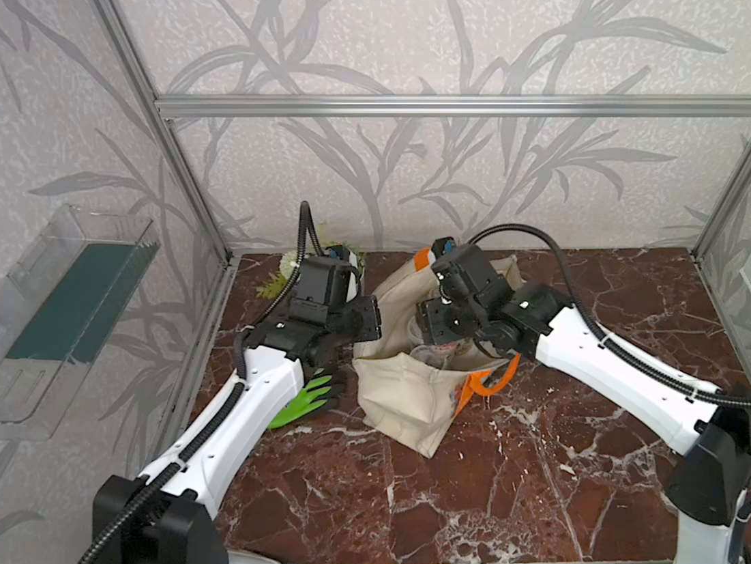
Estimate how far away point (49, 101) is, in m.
0.73
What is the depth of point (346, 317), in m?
0.70
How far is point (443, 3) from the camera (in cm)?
84.7
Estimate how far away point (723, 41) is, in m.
0.90
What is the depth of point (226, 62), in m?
0.92
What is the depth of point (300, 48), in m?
0.90
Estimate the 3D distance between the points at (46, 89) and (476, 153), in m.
0.73
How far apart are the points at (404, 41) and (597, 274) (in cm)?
66.5
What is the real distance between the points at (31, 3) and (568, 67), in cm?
84.1
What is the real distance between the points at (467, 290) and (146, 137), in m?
0.76
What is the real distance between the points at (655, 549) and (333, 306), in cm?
65.1
